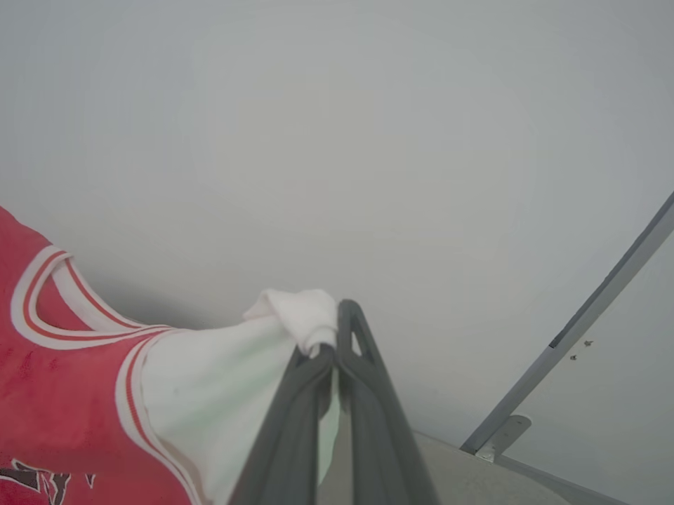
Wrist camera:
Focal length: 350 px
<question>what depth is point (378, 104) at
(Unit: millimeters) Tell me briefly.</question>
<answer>Depth: 396 millimeters.</answer>
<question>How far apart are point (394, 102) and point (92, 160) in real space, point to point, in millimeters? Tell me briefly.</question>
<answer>473 millimeters</answer>
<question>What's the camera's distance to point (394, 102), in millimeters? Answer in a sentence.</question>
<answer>Point (394, 102) sits about 391 millimeters away.</answer>
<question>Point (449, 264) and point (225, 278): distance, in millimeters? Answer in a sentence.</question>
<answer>It comes to 373 millimeters.</answer>
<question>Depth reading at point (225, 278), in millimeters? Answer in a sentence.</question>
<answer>The depth is 602 millimeters.</answer>
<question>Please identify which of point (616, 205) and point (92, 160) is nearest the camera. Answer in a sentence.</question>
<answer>Point (616, 205) is closer.</answer>
